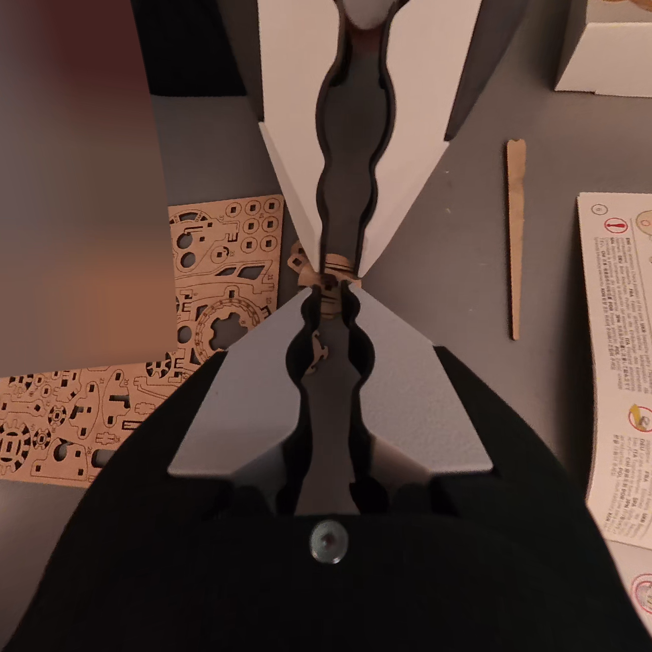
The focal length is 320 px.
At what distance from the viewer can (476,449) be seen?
0.07 meters

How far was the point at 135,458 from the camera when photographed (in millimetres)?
68

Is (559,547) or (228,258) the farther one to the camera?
(228,258)

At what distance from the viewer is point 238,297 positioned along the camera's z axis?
18.0 centimetres

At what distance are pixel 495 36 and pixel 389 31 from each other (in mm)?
32

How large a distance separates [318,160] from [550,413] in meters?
0.14

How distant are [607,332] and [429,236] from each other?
8.5cm

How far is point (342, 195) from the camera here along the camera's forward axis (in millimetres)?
181

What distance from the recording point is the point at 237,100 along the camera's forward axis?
0.21 meters

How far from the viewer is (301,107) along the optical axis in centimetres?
10.8

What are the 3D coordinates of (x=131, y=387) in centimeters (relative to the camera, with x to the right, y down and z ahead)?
(-10.8, 3.4, 18.4)

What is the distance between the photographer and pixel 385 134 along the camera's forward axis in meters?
0.12

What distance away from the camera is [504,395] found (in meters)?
0.14

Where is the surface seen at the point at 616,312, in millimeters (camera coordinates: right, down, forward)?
(118, -6, 128)

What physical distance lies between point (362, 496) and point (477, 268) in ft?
0.39

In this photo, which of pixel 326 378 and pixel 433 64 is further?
pixel 326 378

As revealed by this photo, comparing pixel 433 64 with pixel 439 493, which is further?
pixel 433 64

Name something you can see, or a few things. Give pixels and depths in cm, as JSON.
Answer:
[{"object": "wooden stick", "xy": [516, 242], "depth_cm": 15.1}, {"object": "white box", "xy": [636, 57], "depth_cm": 13.8}, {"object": "laser-cut wooden sheet", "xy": [53, 431], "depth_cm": 19.0}]
